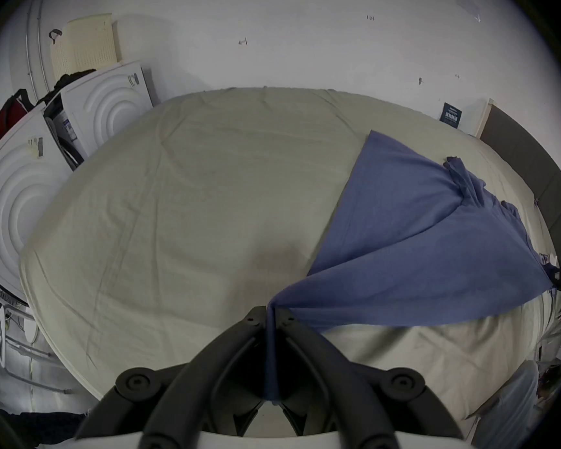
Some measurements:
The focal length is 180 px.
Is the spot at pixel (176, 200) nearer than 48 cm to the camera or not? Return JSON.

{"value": true}

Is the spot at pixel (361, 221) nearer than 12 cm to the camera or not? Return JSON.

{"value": false}

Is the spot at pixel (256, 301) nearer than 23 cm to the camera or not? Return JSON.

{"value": true}

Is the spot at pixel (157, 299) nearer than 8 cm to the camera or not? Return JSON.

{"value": false}

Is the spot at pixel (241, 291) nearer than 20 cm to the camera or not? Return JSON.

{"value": true}

